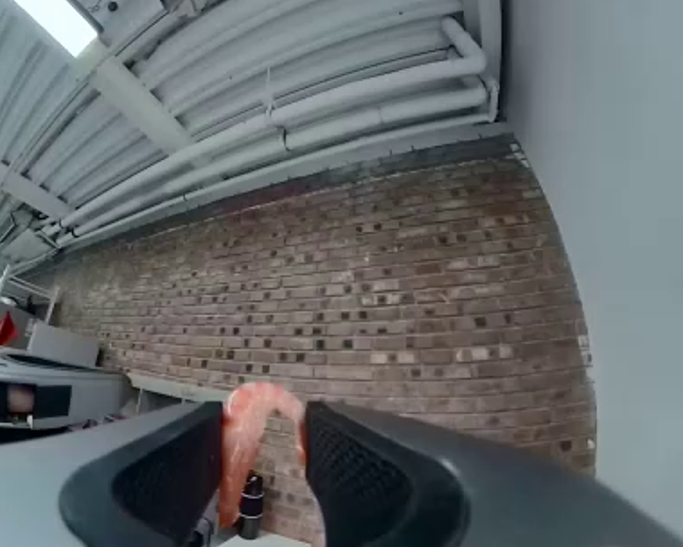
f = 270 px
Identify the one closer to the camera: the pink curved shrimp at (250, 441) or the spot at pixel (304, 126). the pink curved shrimp at (250, 441)
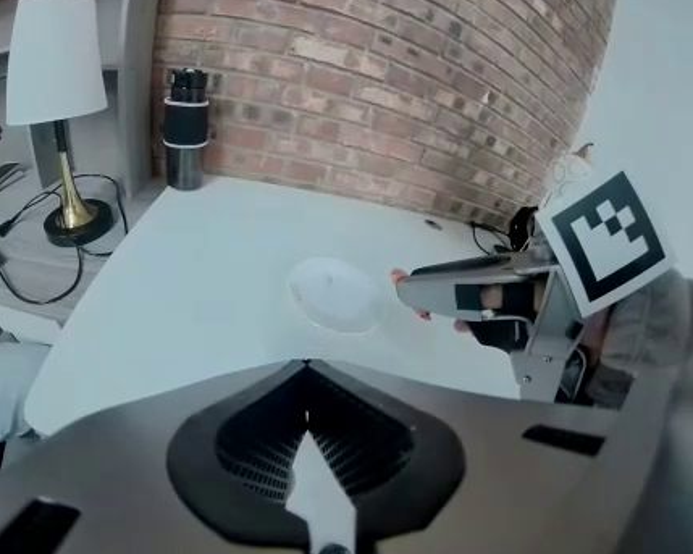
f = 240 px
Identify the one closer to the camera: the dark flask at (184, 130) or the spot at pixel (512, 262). the spot at pixel (512, 262)
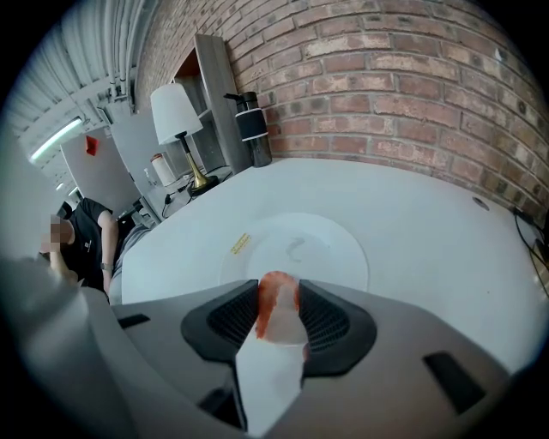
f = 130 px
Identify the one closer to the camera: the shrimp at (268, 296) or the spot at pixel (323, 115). the shrimp at (268, 296)
